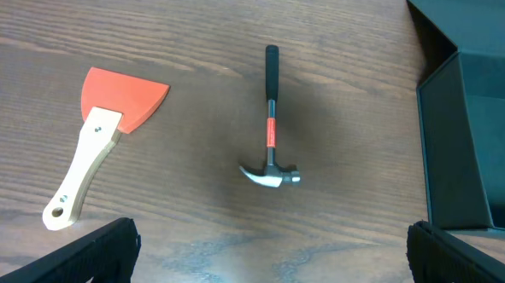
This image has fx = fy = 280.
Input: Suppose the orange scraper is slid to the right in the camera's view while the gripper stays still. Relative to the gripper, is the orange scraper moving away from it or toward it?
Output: toward it
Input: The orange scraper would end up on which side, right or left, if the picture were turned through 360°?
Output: left
